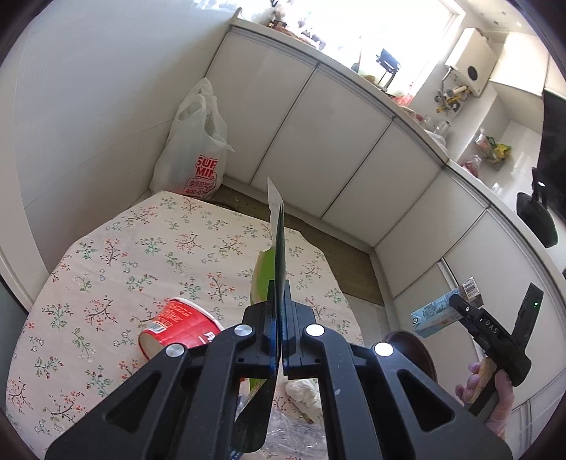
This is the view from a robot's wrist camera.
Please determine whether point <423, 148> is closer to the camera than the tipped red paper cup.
no
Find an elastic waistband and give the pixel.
I don't see an elastic waistband.
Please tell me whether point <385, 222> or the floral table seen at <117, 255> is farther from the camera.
Comparing the floral table seen at <117, 255> and point <385, 222>, the more distant object is point <385, 222>.
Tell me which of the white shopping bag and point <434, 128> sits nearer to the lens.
Of the white shopping bag and point <434, 128>, the shallower in depth is the white shopping bag.
